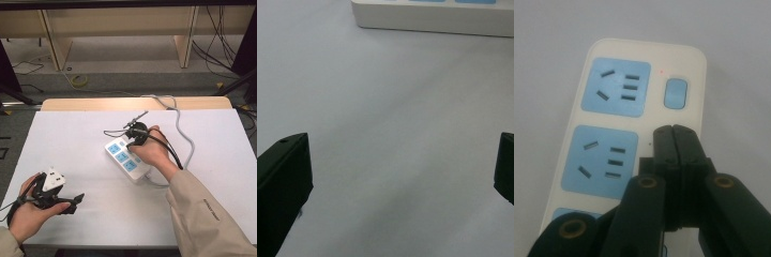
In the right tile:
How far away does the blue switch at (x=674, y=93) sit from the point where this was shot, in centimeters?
The blue switch at (x=674, y=93) is at a depth of 13 centimeters.
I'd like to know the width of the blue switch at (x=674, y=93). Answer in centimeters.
The width across the blue switch at (x=674, y=93) works out to 1 centimeter.
